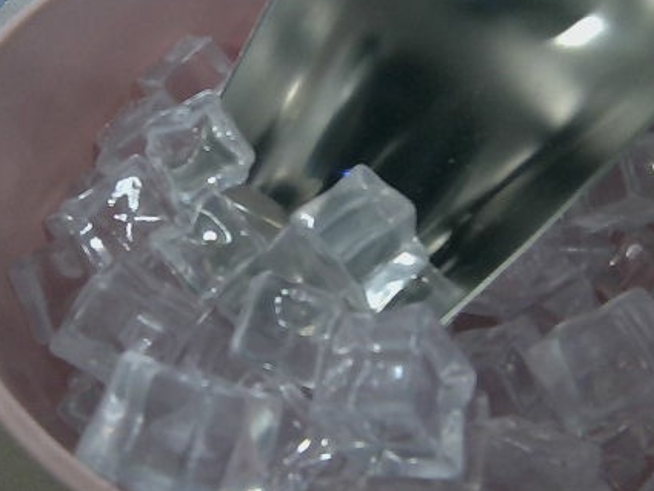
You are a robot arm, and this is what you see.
**Question:** Which is the more faraway one, the surface at (254, 404) or the surface at (327, 79)?
**Answer:** The surface at (327, 79)

**Question:** Find the distance between the surface at (166, 40) and the camera.
**Answer:** 23.2 centimeters

**Question:** Is the surface at (507, 13) or is the surface at (259, 428) the farther one from the camera?
**Answer:** The surface at (507, 13)

**Question:** For this image, determine the depth of the surface at (443, 227).
**Answer:** 18.4 centimeters

**Question:** what is distance of the surface at (150, 123) to the camera
**Answer:** 21.1 centimeters

